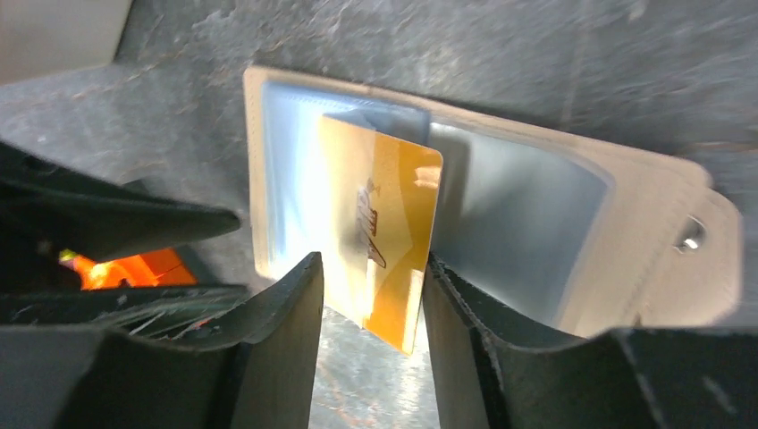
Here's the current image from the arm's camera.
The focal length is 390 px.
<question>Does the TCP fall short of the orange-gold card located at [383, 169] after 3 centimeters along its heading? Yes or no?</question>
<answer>No.</answer>
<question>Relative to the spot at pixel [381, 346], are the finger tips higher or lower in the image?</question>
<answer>Higher.</answer>
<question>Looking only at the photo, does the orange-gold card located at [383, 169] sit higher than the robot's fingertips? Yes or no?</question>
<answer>Yes.</answer>
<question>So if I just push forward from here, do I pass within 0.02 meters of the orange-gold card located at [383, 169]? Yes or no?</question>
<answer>No.</answer>
